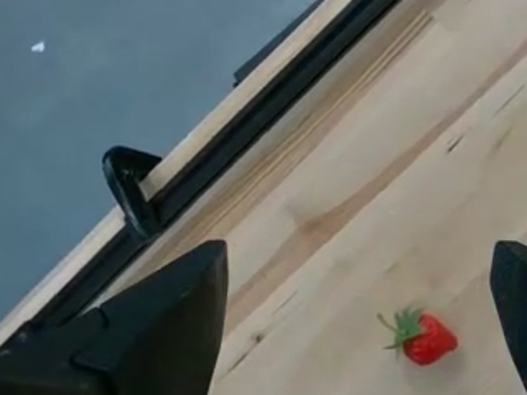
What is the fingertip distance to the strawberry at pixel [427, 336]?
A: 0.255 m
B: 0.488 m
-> A: 0.255 m
